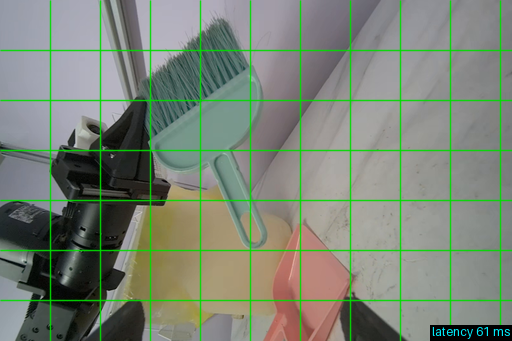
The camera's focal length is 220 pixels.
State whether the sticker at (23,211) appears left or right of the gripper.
left
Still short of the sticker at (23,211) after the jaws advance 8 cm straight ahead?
yes
